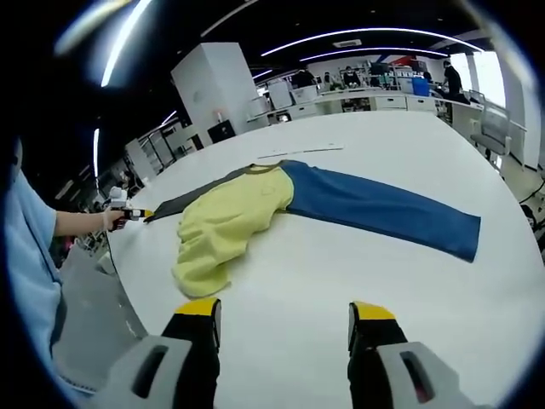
Q: Which sits further from the lens, the blue sleeve at pixel (383,209) or the point at (300,188)?
A: Between the point at (300,188) and the blue sleeve at pixel (383,209), the object deeper in the scene is the point at (300,188).
Q: What depth does the camera see the point at (270,231) at? Round it.
A: The point at (270,231) has a depth from the camera of 28 centimetres.
Q: The point at (320,331) is how far from the camera? Round it.
A: The distance from the camera to the point at (320,331) is 14 centimetres.
Q: Tell me the distance from the viewpoint to the point at (393,245). Round it.
A: Seen from the camera, the point at (393,245) lies at a depth of 18 centimetres.
Q: Estimate the distance between the camera and the point at (286,220). Round it.
A: The distance from the camera to the point at (286,220) is 29 centimetres.
Q: Depth of the point at (232,262) from the viewer? Round it.
A: The distance from the camera to the point at (232,262) comes out to 25 centimetres.
